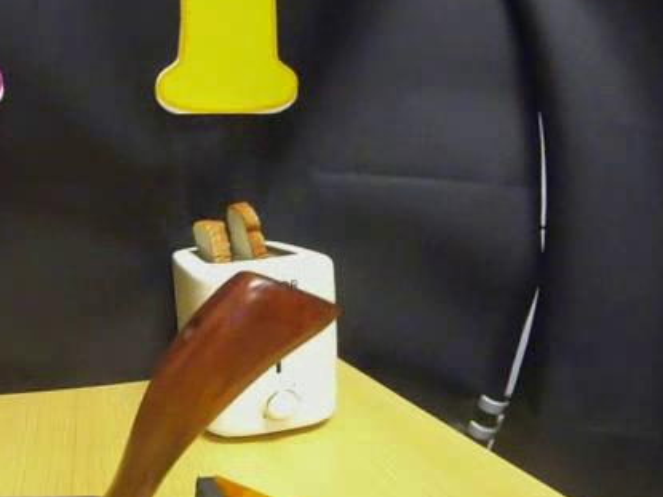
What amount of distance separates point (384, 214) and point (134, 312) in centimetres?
31.5

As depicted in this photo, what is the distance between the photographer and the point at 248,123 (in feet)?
1.77

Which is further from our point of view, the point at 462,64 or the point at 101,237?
the point at 462,64

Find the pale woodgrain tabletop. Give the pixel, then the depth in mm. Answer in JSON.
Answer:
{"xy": [417, 477], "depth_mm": 364}

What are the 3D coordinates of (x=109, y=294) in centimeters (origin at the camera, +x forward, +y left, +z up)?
(50.5, 23.4, -5.7)

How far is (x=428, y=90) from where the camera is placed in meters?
0.60

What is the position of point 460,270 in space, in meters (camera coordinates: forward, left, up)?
(0.645, -0.169, -0.029)

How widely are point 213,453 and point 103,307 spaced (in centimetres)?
23.1

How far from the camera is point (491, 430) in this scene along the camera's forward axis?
26.98 inches

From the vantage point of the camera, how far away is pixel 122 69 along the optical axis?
0.45 metres

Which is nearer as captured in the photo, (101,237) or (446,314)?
(101,237)

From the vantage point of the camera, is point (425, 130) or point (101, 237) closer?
point (101, 237)

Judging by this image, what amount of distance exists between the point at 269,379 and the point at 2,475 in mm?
237

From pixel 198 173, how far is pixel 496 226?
1.248 feet

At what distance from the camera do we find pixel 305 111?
0.57 metres

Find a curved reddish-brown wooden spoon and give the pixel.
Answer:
(160, 445)

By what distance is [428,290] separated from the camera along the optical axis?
0.64m

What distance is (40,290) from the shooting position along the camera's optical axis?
46.3 cm

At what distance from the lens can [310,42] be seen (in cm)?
55.1
